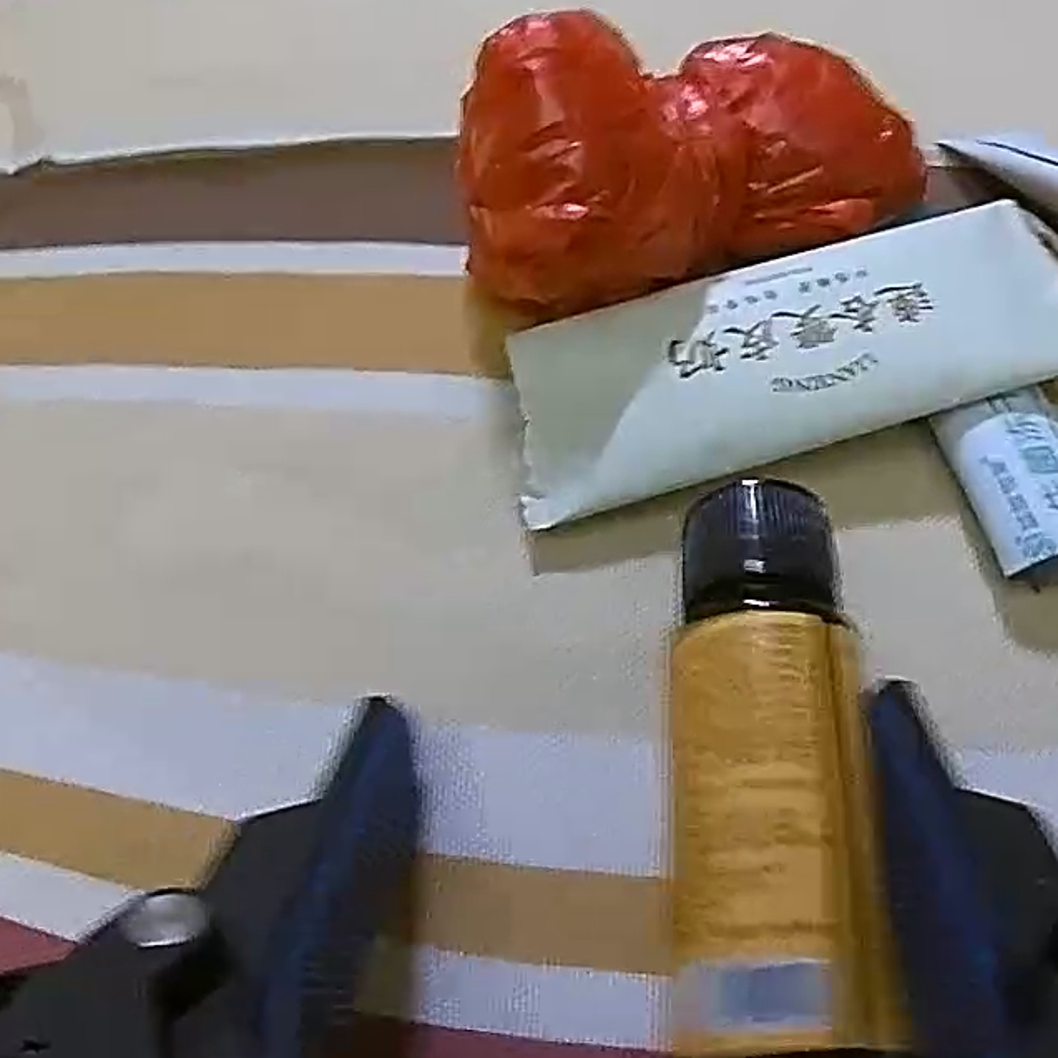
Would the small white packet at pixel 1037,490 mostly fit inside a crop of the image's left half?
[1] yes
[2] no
2
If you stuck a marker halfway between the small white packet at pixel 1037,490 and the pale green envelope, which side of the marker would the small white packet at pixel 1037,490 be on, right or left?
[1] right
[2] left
1
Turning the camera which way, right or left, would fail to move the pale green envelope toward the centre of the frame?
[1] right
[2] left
2
